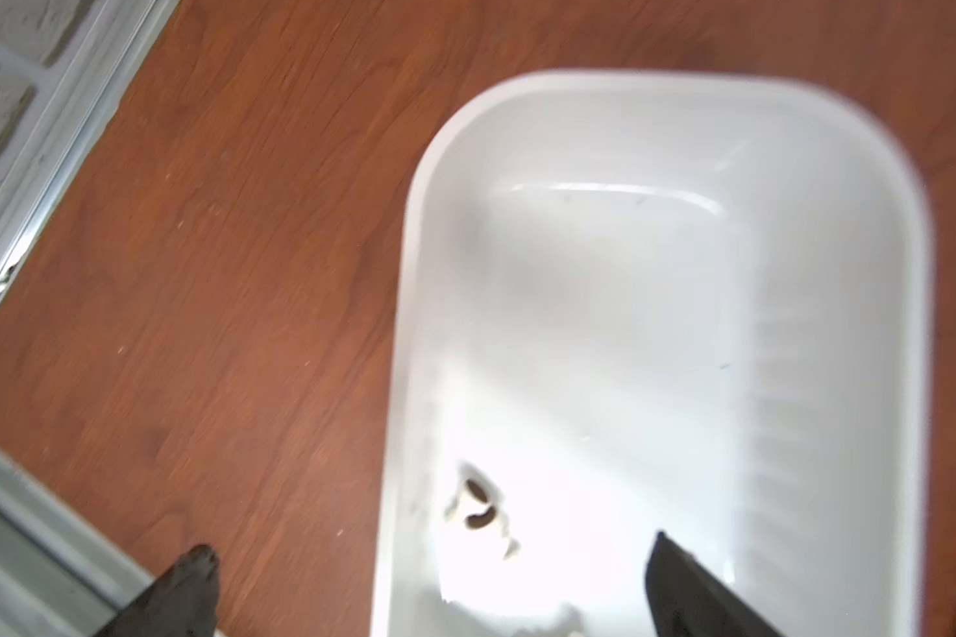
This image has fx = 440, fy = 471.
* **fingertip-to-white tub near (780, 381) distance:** 18.3cm.
